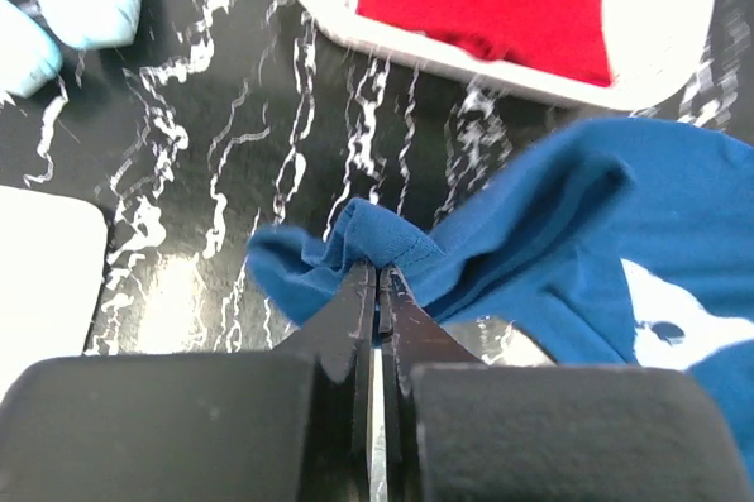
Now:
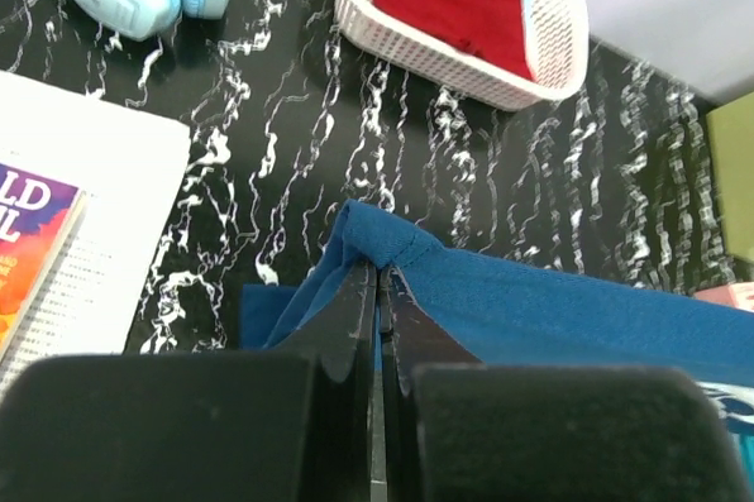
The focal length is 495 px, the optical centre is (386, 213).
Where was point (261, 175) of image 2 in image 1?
[207, 255]
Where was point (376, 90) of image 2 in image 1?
[369, 105]
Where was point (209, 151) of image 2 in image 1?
[137, 231]
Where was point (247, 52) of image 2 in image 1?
[182, 77]
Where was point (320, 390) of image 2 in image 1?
on the gripper
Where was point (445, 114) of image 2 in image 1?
[474, 125]
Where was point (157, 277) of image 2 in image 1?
hidden
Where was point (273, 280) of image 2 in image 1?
hidden
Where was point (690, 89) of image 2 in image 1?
out of view
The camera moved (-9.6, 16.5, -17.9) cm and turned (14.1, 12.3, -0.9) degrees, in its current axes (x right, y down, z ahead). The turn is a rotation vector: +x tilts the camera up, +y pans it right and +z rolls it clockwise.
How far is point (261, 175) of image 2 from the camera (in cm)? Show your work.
Match in image 1: (207, 255)
Lens distortion: small
With the camera's turn undone = (207, 255) rotated by (-14.1, -12.3, 0.9) degrees = (57, 392)
Shift in y = 392 - 175 = 217 px
Pixels from centre = 392 - 213 = 179 px
Depth = (focal length * move down - pixels from centre * move ahead) / shift = (495 * 16.5 - 179 * (-17.9)) / 217 = (8167.5 - (-3204.1)) / 217 = 11371.6 / 217 = 52.4 cm
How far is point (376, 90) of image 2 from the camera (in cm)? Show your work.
Match in image 1: (369, 105)
Lens distortion: small
With the camera's turn undone = (369, 105) rotated by (-14.1, -12.3, 0.9) degrees = (262, 226)
Shift in y = 226 - 90 = 136 px
Pixels from centre = 226 - 213 = 13 px
Depth = (focal length * move down - pixels from centre * move ahead) / shift = (495 * 16.5 - 13 * (-17.9)) / 136 = (8167.5 - (-232.7)) / 136 = 8400.2 / 136 = 61.8 cm
